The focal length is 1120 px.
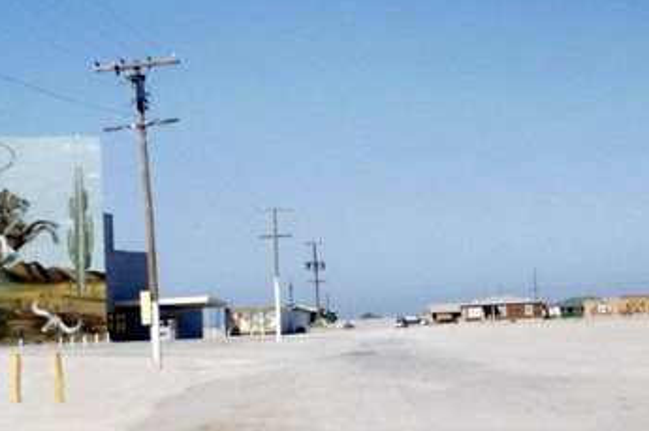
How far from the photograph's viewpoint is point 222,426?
17.6 m

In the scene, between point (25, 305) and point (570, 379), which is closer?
point (570, 379)

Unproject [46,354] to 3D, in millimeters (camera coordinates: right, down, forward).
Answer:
(-12380, 6189, 49785)

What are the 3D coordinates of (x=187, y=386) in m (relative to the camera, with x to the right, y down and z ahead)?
(-3.30, 4.11, 26.87)

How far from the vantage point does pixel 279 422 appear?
17875 mm

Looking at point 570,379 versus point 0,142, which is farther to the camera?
point 0,142

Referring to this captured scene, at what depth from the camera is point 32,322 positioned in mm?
71176

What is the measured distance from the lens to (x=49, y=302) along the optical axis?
235 ft

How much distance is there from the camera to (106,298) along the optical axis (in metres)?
74.2

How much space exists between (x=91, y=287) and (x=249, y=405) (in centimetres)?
5363

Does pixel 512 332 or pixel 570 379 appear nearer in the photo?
pixel 570 379

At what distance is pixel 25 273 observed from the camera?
7101 centimetres

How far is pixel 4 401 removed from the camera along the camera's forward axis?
75.3 feet

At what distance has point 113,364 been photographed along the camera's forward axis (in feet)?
123

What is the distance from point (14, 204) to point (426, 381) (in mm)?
49539

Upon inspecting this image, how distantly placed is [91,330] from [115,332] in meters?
6.14

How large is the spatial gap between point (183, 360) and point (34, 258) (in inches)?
1308

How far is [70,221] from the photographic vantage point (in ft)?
234

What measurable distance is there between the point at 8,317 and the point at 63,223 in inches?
268

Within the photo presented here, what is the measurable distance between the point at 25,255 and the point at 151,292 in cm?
3815

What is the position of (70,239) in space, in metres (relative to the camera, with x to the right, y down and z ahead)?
(-16.29, 1.57, 71.73)
